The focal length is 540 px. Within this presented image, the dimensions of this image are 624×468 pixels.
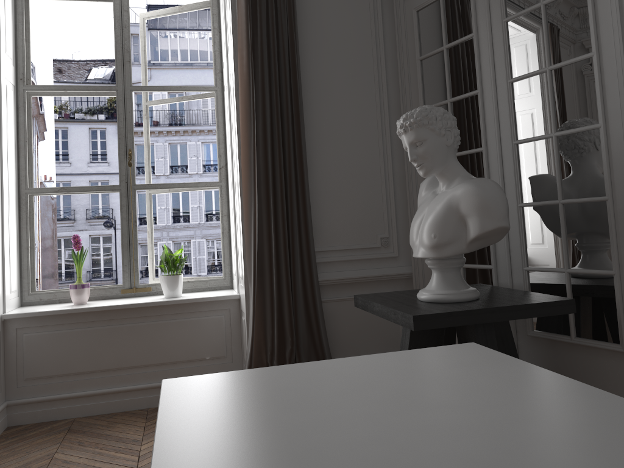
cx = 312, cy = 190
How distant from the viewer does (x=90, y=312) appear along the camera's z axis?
138 inches

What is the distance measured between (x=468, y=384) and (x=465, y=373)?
8 centimetres

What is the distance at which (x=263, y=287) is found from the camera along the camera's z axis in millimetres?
3314

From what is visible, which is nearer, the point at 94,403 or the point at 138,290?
the point at 94,403

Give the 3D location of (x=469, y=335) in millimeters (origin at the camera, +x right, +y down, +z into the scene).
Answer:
(690, 636, 2359)

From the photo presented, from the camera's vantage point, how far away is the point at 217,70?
4135 millimetres

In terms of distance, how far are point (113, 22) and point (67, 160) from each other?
184 cm

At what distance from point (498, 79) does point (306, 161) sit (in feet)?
4.17

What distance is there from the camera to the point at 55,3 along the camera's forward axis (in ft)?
21.5

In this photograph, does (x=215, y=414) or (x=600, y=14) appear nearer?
(x=215, y=414)

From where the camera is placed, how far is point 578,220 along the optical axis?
2559mm

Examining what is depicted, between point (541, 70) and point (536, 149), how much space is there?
395mm

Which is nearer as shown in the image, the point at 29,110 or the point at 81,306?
the point at 81,306

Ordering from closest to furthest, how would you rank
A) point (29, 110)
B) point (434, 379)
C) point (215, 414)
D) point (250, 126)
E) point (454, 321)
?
point (215, 414) → point (434, 379) → point (454, 321) → point (250, 126) → point (29, 110)

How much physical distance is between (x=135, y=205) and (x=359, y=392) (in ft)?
10.1

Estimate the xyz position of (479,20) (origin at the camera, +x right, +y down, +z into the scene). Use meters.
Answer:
(0.95, -0.97, 3.07)

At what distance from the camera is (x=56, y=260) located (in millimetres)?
6319

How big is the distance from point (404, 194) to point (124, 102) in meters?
2.14

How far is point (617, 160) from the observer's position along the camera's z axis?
7.83 feet

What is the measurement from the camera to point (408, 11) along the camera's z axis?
3.61m

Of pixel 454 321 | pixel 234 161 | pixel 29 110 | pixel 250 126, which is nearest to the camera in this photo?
pixel 454 321

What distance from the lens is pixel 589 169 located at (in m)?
2.51

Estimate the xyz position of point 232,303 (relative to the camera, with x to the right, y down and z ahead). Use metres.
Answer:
(-0.55, 0.78, 3.72)
